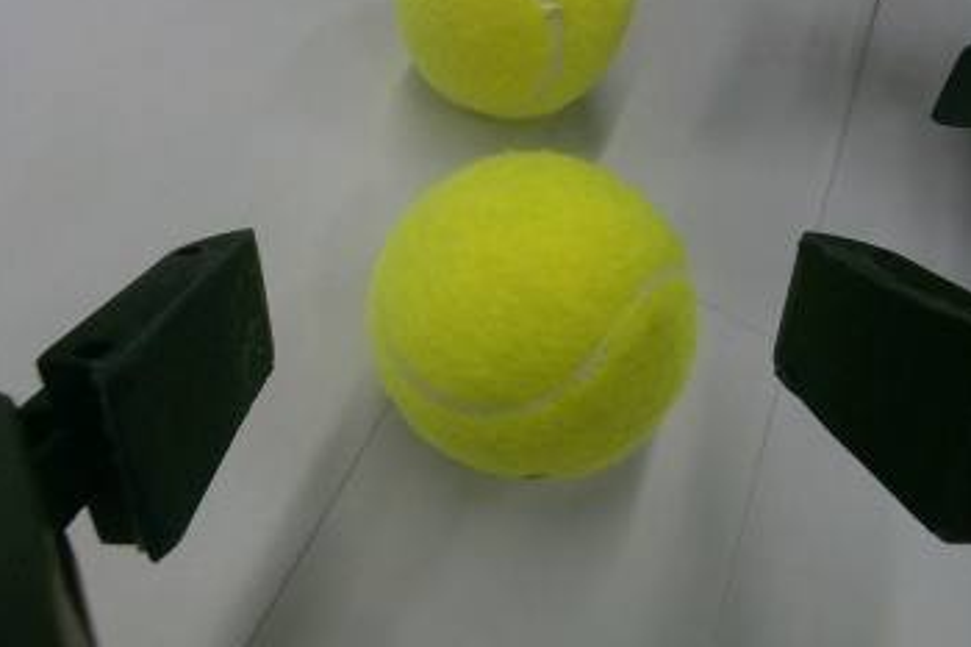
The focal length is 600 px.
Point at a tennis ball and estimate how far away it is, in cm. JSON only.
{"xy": [531, 317], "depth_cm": 9.7}
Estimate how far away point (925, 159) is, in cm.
22.4
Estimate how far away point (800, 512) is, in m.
0.155
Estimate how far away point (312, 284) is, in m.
0.158
